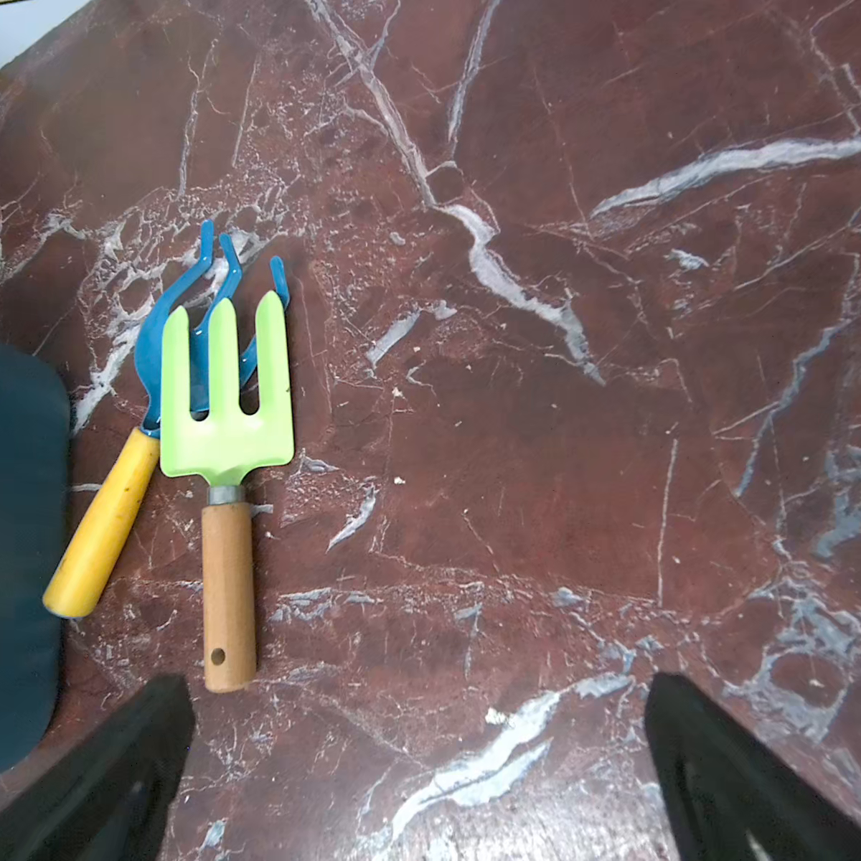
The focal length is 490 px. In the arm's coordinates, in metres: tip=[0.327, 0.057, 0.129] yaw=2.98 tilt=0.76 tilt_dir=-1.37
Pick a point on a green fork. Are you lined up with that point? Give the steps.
Green fork: at (227, 417)
Where the gripper would land if it went straight down: (508, 618)
Gap right in the image ≈ -0.141 m
Gap up in the image ≈ 0.088 m
Image right, in the arm's axes = (cos(yaw), sin(yaw)) = (cos(2.98), sin(2.98)) = (-0.987, 0.161)
Image up, in the arm's axes = (-sin(yaw), cos(yaw)) = (-0.161, -0.987)
Move = gap right · image right + gap up · image up = -0.141 · (-0.987, 0.161) + 0.088 · (-0.161, -0.987) = (0.125, -0.110) m
Goal = tip + move = (0.327, 0.057) + (0.125, -0.110) = (0.452, -0.053) m
Length of the move = √(0.125² + (-0.110)²) = 0.167 m
Lined up (within 0.02 m)? 0.167 ≥ 0.02, so no
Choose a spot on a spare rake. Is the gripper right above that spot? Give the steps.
Spare rake: at (111, 514)
Where the gripper would land if it went straight down: (508, 618)
Gap right in the image ≈ -0.207 m
Gap up in the image ≈ 0.041 m
Image right, in the arm's axes = (cos(yaw), sin(yaw)) = (cos(2.98), sin(2.98)) = (-0.987, 0.161)
Image up, in the arm's axes = (-sin(yaw), cos(yaw)) = (-0.161, -0.987)
Move = gap right · image right + gap up · image up = -0.207 · (-0.987, 0.161) + 0.041 · (-0.161, -0.987) = (0.198, -0.074) m
Goal = tip + move = (0.327, 0.057) + (0.198, -0.074) = (0.525, -0.017) m
Length of the move = √(0.198² + (-0.074)²) = 0.211 m
Lined up (within 0.02 m)? 0.211 ≥ 0.02, so no
